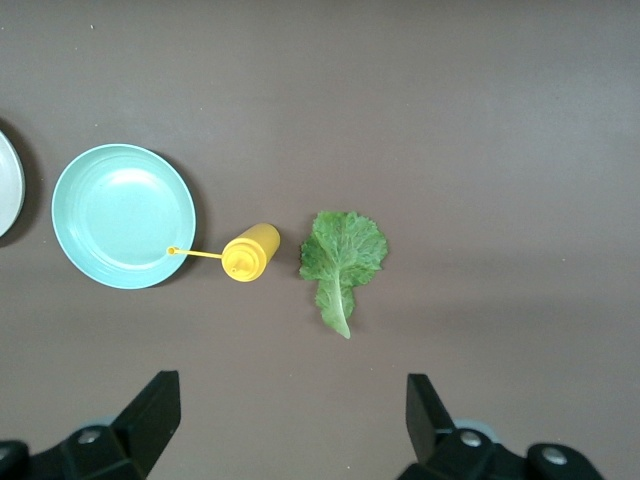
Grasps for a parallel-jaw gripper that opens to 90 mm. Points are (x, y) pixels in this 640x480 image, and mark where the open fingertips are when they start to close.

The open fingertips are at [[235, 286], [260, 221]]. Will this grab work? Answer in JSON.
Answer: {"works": true}

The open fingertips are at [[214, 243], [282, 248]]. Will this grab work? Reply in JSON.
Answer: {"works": true}

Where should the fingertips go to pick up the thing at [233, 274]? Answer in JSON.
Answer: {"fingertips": [[226, 233], [269, 277]]}

